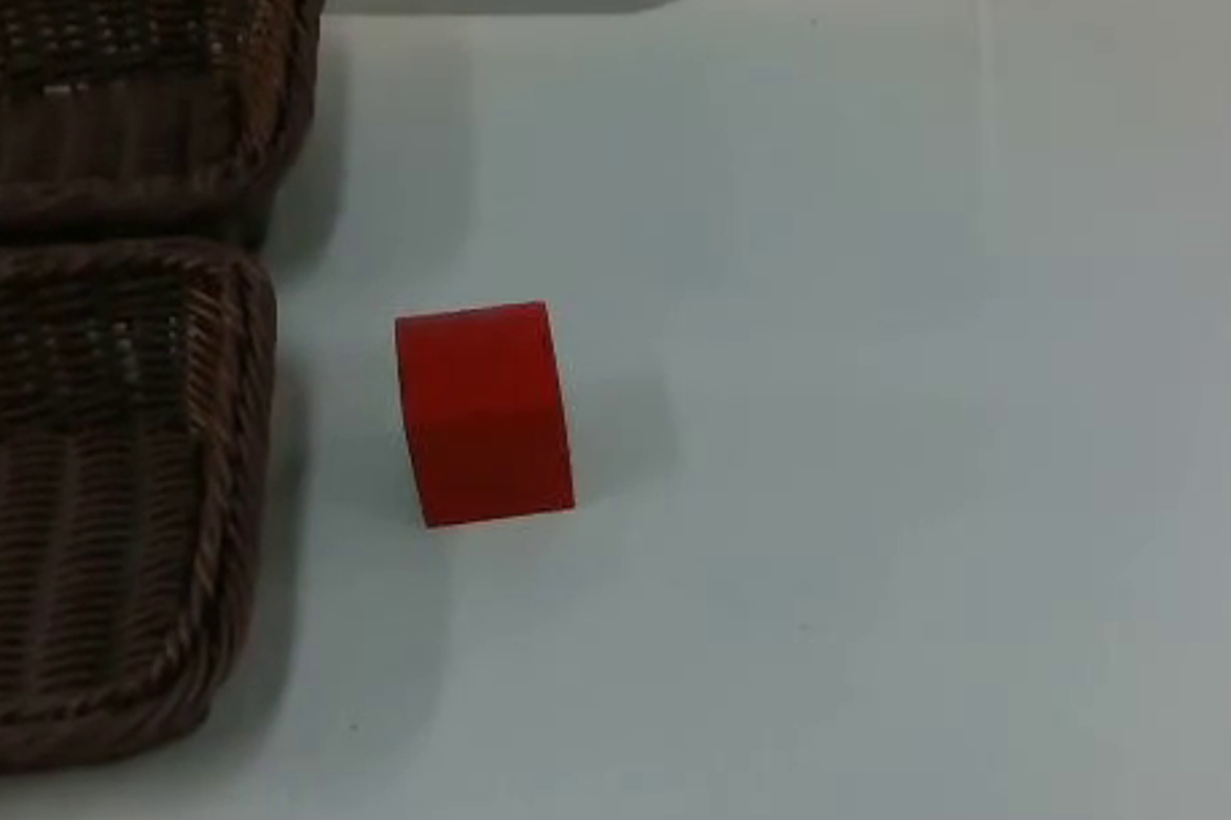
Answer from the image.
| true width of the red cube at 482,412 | 0.05 meters |
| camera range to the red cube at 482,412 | 0.49 meters |
